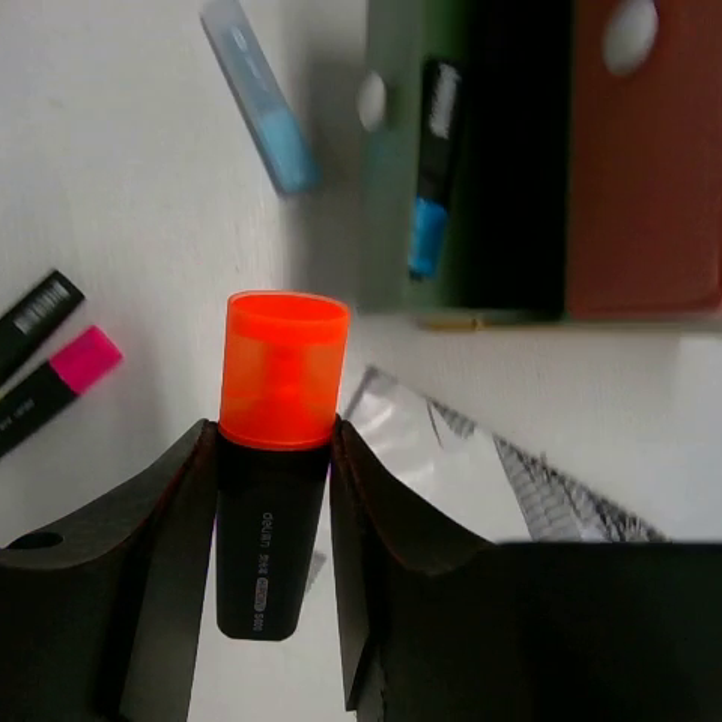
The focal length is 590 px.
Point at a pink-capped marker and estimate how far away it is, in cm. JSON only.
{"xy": [91, 357], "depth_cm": 32.7}
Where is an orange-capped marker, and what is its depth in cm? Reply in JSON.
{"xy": [285, 337], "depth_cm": 12.1}
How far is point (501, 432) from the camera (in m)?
0.390
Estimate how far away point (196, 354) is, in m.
0.353
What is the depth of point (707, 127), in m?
0.165
